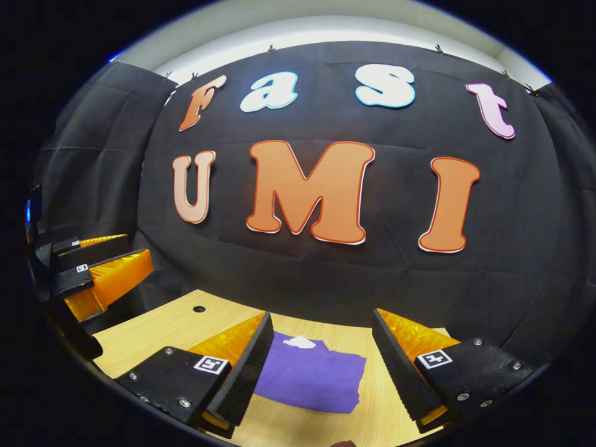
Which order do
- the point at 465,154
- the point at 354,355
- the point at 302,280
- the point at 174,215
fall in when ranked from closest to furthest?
the point at 465,154 < the point at 354,355 < the point at 302,280 < the point at 174,215

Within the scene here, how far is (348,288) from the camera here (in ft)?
1.92

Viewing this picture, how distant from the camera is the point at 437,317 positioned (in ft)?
1.69

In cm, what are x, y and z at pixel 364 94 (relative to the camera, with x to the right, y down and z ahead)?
(18.0, -42.6, 43.6)

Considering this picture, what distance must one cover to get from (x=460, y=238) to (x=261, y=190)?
23.92 inches

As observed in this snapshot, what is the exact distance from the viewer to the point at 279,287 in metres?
0.66

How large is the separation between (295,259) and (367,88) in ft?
2.09

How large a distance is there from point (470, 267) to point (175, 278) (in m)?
1.25

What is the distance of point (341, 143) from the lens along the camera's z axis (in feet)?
1.58

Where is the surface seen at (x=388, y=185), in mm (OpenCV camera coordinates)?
(230, -113, 467)

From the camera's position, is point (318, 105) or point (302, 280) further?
point (302, 280)

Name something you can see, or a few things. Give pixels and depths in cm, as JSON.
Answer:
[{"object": "table", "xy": [165, 329], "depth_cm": 47.5}]

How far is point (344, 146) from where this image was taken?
47.9cm

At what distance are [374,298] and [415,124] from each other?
61.1cm

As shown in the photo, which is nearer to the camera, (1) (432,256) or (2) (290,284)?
(1) (432,256)

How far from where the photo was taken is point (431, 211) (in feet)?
1.46

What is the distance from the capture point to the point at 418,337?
3.21 inches

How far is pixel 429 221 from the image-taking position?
0.45 m
